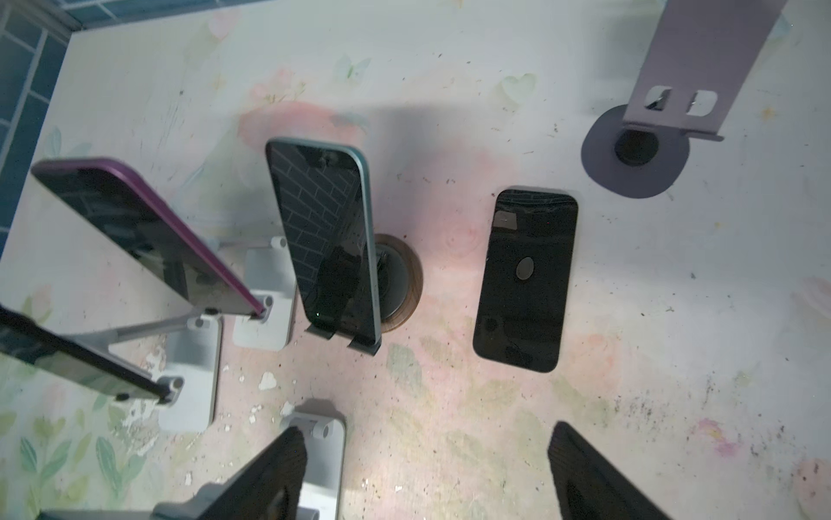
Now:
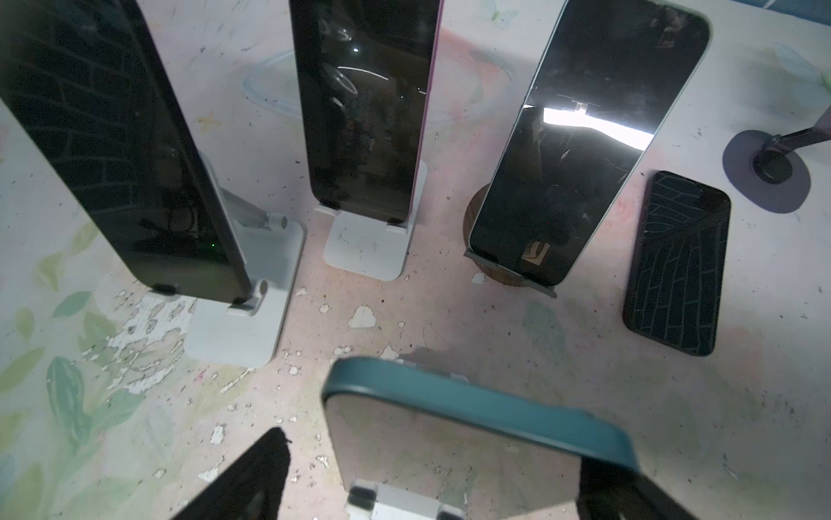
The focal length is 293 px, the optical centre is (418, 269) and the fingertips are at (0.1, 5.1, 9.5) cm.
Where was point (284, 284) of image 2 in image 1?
[209, 366]
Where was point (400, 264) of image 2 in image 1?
[285, 335]
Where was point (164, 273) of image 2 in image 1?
[118, 387]
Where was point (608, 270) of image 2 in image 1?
[460, 302]
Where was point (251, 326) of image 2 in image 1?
[192, 400]
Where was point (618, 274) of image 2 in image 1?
[469, 304]
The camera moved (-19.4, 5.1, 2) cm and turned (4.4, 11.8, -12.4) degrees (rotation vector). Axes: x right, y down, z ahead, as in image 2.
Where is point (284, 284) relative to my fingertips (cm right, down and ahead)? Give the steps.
In image 1: (209, 366)
Lens distortion: small
Without the rotation = (209, 366) rotated by (-4.4, -11.8, 12.4) degrees = (68, 348)
Parallax in x = 68 − 284 = -216 px
Pixels from centre = 68 − 418 = -350 px
Depth = (focal length × move right − pixels from centre × move ahead) / parallax = (293 × (-19.4) − (-350) × 2) / (-216) = (-5684.2 − (-700)) / (-216) = -4984.2 / (-216) = 23.1 cm
Right of the camera = (x − centre x) × depth / focal length = (284 − 418) × 23.1 / 293 = -10.6 cm
Down from the camera = (y − centre y) × depth / focal length = (284 − 269) × 23.1 / 293 = 1.2 cm
From the fingertips = (right, down, depth) − fingertips = (-10.6, 1.2, 23.1) − (0.1, 5.1, 9.5) = (-10.7, -3.9, 13.6) cm
Would closing now pinch that exact spot? no
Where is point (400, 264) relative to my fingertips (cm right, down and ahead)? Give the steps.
In image 1: (285, 335)
Lens distortion: small
Without the rotation = (285, 335) rotated by (-4.4, -11.8, 12.4) degrees = (184, 327)
Parallax in x = 184 − 400 = -216 px
Pixels from centre = 184 − 418 = -234 px
Depth = (focal length × move right − pixels from centre × move ahead) / parallax = (293 × (-19.4) − (-234) × 2) / (-216) = (-5684.2 − (-468)) / (-216) = -5216.2 / (-216) = 24.1 cm
Right of the camera = (x − centre x) × depth / focal length = (400 − 418) × 24.1 / 293 = -1.5 cm
Down from the camera = (y − centre y) × depth / focal length = (264 − 269) × 24.1 / 293 = -0.4 cm
From the fingertips = (right, down, depth) − fingertips = (-1.5, -0.4, 24.1) − (0.1, 5.1, 9.5) = (-1.6, -5.5, 14.6) cm
Would closing now pinch that exact spot? no
